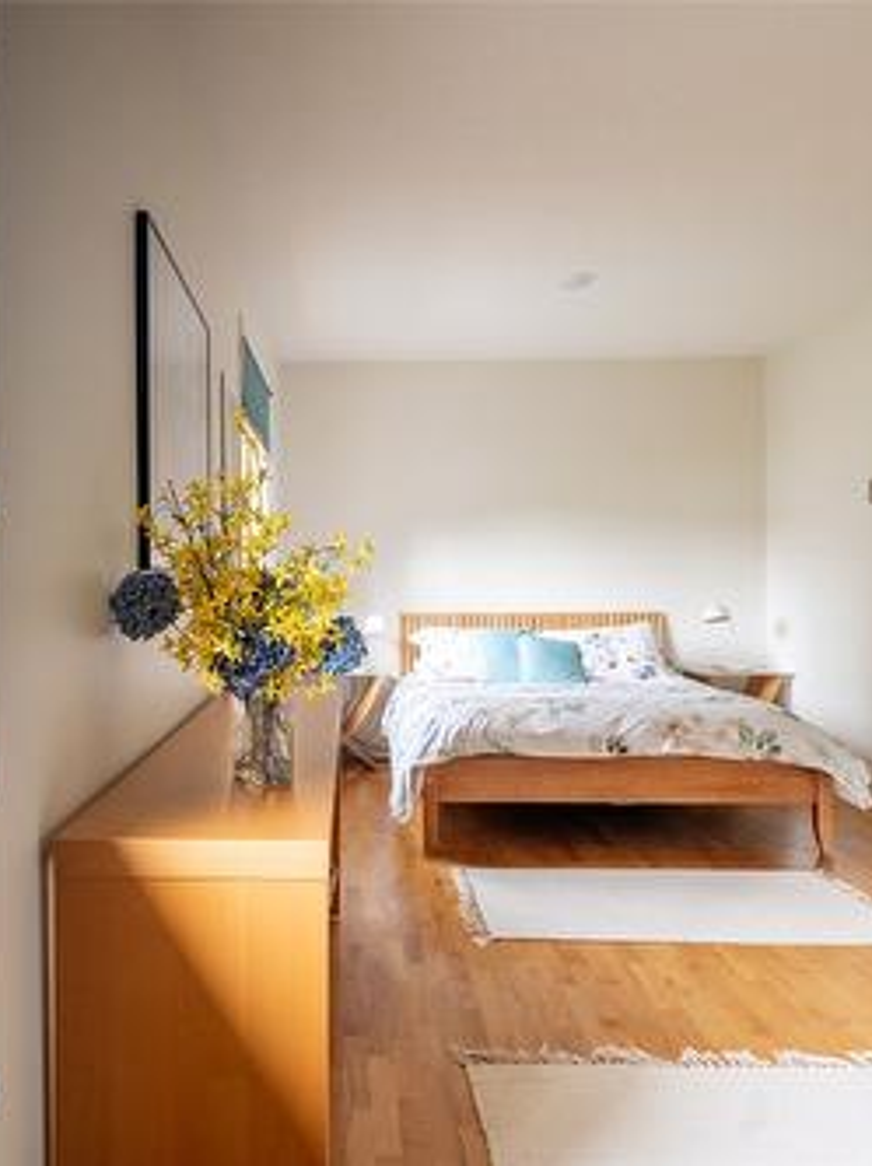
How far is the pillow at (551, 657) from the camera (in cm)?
474.6
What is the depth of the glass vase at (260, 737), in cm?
162.2
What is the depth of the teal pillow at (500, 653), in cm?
480.5
